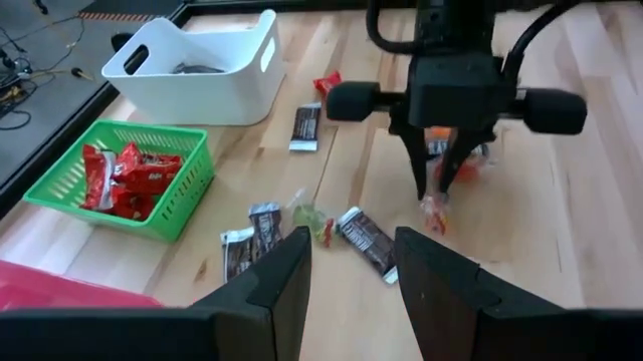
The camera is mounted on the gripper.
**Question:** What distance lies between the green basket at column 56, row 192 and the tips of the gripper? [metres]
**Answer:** 0.359

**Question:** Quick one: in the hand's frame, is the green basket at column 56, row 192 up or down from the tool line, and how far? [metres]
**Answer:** down: 0.065

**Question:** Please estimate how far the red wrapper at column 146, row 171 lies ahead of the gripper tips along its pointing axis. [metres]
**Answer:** 0.197

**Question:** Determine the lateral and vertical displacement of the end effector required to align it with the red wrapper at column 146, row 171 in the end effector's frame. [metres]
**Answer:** left: 0.181 and down: 0.040

